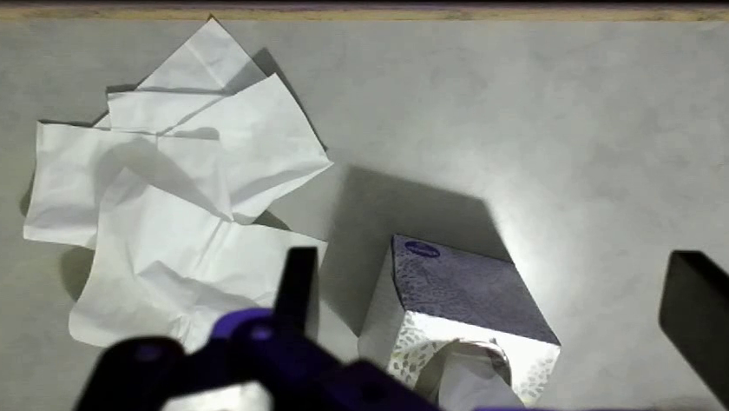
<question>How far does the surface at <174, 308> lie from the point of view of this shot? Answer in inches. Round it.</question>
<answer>Approximately 19in.</answer>
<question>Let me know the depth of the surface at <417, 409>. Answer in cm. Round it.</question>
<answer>It's 9cm away.</answer>
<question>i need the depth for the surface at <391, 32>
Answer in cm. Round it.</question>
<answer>49cm, roughly.</answer>
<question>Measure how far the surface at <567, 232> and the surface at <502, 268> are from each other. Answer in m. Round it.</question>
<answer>About 0.07m.</answer>
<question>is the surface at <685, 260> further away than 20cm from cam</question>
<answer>no</answer>
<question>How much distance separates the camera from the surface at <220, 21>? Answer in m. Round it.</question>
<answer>I'd say 0.48m.</answer>
